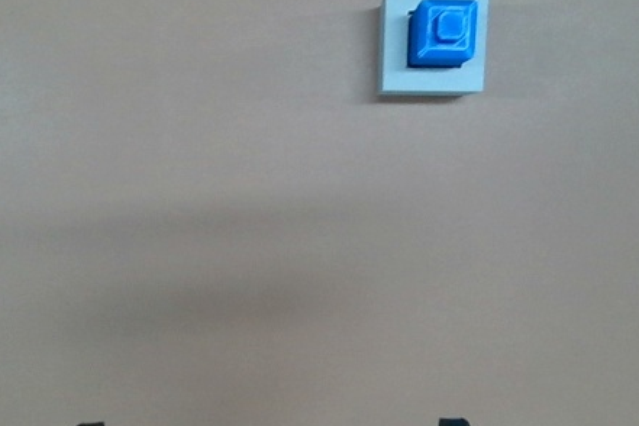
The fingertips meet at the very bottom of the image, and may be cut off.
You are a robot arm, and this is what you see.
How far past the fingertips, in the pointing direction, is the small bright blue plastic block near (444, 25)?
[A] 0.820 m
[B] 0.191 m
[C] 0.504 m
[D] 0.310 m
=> D
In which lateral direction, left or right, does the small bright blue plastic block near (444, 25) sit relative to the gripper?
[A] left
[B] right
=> B
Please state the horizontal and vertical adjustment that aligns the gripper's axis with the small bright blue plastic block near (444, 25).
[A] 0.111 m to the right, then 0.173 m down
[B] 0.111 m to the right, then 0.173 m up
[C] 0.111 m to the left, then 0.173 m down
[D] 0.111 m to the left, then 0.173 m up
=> B
